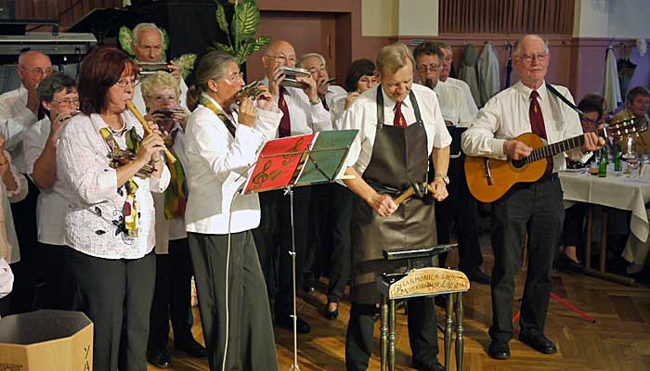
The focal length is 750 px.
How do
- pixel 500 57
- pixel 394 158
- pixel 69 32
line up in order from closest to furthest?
1. pixel 394 158
2. pixel 69 32
3. pixel 500 57

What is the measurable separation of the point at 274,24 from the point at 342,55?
790mm

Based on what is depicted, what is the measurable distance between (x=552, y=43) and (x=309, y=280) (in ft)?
15.0

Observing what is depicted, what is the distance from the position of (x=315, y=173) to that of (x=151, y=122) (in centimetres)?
85

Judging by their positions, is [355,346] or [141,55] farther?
[141,55]

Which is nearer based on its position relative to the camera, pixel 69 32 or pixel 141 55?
pixel 141 55

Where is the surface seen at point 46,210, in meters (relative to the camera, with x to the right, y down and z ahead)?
(-1.38, 0.12, 3.70)

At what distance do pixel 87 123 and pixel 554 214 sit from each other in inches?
100.0

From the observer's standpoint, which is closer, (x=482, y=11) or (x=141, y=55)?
(x=141, y=55)

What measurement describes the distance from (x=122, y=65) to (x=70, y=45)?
250 cm

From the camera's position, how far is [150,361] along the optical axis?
412 cm

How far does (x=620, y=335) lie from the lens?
4.53 metres

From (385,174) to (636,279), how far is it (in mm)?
2906

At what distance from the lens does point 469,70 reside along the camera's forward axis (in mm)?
7914

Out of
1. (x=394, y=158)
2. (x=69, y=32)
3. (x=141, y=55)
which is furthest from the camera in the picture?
(x=69, y=32)

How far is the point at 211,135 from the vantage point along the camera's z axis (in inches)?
127

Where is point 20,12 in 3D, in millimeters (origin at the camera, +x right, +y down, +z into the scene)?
(-2858, -1628, 7016)

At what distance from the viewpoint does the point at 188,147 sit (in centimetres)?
330

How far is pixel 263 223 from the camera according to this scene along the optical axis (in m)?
4.60

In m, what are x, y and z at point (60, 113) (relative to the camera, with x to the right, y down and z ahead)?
(-1.29, -0.35, 3.65)

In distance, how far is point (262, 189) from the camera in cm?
309

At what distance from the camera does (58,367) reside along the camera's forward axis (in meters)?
2.45

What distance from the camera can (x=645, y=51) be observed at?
28.5 ft
